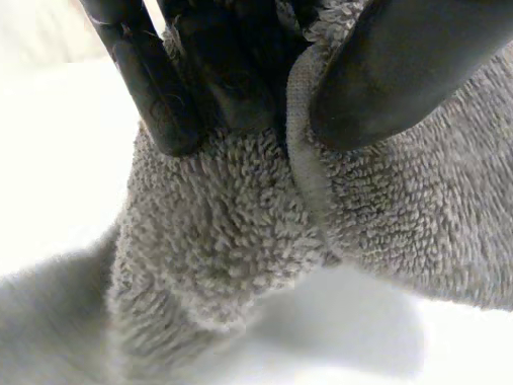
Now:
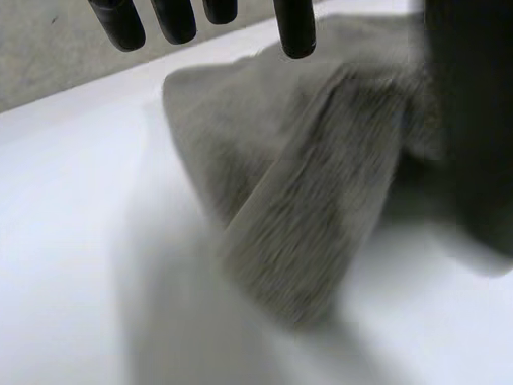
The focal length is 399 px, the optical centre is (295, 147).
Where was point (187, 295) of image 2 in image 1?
out of view
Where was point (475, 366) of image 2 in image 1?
out of view
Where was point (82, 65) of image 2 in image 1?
out of view
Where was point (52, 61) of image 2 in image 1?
out of view
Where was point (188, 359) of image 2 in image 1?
out of view
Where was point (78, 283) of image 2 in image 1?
out of view
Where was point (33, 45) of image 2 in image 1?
out of view
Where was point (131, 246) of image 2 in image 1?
out of view
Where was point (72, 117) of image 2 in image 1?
out of view
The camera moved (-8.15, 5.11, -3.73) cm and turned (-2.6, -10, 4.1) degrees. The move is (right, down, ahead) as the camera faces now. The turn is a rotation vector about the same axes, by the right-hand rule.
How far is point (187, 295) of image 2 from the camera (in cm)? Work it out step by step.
Same point in image 1: out of view, so can't triangulate
Depth by eye ≈ 23.2 cm
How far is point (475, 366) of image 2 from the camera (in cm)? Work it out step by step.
Same point in image 1: out of view, so can't triangulate
Depth by eye ≈ 18.7 cm
